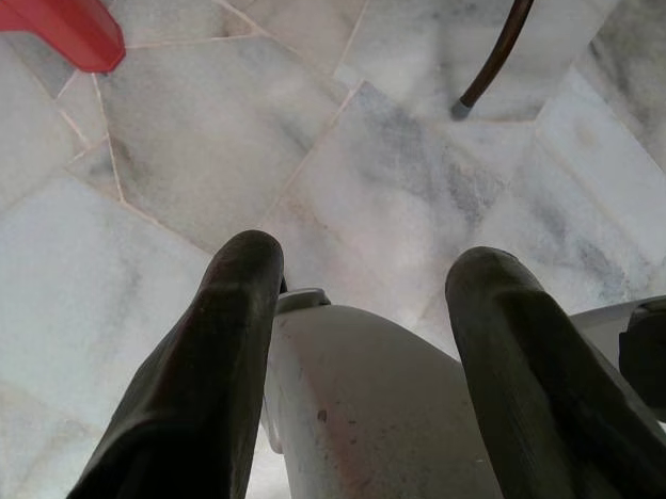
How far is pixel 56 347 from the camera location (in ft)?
1.932

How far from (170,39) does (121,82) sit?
3.55 inches

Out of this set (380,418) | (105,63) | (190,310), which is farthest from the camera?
(105,63)

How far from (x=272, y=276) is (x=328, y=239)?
0.542m

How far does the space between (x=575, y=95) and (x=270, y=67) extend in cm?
47.3

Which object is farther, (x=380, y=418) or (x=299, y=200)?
(x=299, y=200)

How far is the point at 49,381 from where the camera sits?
0.588 metres

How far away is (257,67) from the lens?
2.030 feet

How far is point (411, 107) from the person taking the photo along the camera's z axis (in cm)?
64.5

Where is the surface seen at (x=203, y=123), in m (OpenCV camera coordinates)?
(-0.182, -0.177, 0.610)

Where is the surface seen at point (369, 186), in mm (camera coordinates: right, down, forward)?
(54, -92, 638)

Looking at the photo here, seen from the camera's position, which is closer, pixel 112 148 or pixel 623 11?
pixel 112 148

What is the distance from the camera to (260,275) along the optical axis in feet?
0.268

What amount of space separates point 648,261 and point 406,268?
1.324 feet

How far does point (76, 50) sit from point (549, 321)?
25.10 inches

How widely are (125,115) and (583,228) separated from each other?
0.700 m

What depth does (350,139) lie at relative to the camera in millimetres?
635

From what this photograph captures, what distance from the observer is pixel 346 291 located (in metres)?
0.635

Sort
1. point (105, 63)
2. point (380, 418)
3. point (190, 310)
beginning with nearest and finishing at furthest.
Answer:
point (190, 310) < point (380, 418) < point (105, 63)

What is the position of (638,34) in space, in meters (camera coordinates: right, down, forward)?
(0.488, -0.344, 0.692)

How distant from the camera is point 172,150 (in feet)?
1.984

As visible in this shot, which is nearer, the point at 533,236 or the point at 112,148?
the point at 112,148

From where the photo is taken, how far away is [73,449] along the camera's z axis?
1.940 feet
